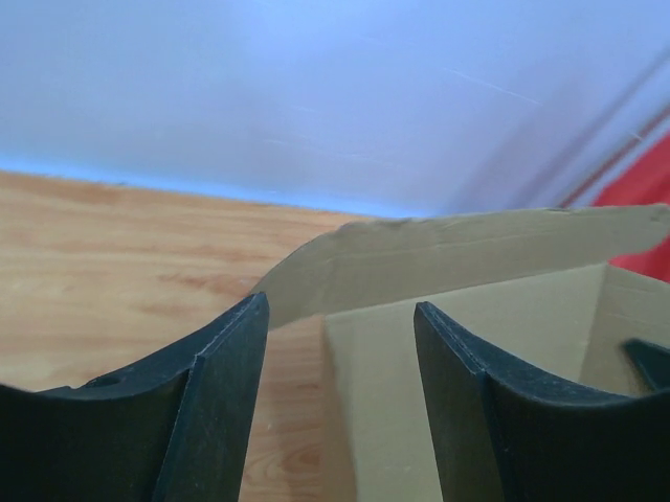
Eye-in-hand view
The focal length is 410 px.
Depth estimate for the surface at (276, 423), please. Give it in meters. No need to be exact. Just the number.
0.37
Using depth, how far is the surface at (411, 205) from the surface at (276, 423)? Give it in meters. No need to be exact. Just the number.
0.43
If you measured straight from the surface at (237, 214) to the surface at (428, 202) with a ruler, what would you get? Give it in meters. No need to be exact. Just the number.
0.32
Measured from the camera, is the surface at (411, 205) farther than the surface at (237, 214)? (yes/no)
yes
Pick the nearer of the surface at (246, 87) and the surface at (521, 149).
surface at (246, 87)
I need to know which is nearer the camera, the surface at (110, 95) or the surface at (428, 202).
surface at (110, 95)
